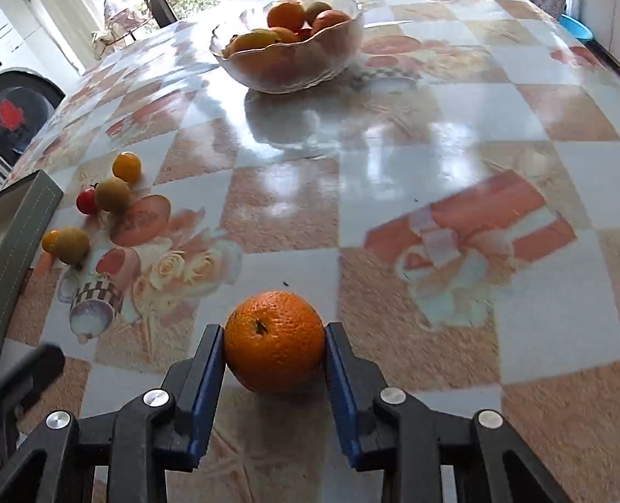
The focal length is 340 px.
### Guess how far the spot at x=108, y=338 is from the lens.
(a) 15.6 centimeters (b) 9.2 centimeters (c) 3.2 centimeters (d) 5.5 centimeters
(a) 15.6 centimeters

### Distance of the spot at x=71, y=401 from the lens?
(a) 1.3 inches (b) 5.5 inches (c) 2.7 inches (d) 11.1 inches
(b) 5.5 inches

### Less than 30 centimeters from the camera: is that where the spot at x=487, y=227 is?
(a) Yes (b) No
(a) Yes

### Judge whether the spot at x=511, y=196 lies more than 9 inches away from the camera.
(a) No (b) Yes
(a) No

